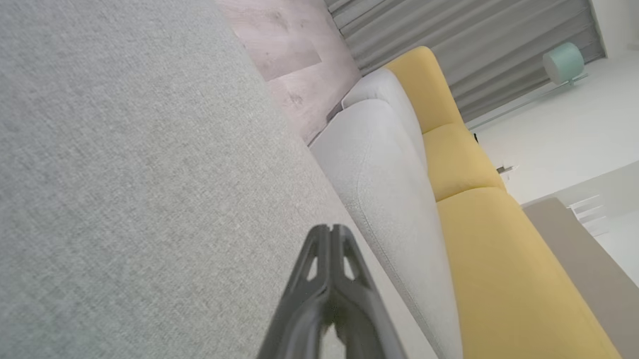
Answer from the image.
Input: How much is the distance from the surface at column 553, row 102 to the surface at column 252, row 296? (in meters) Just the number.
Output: 3.318
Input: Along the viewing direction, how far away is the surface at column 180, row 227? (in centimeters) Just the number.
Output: 17.2
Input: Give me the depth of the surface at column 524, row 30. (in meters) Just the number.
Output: 3.136
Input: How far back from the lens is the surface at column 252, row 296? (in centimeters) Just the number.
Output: 19.4
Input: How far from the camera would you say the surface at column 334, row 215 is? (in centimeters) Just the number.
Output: 36.0
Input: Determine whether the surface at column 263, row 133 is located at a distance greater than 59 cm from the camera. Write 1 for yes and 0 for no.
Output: 0
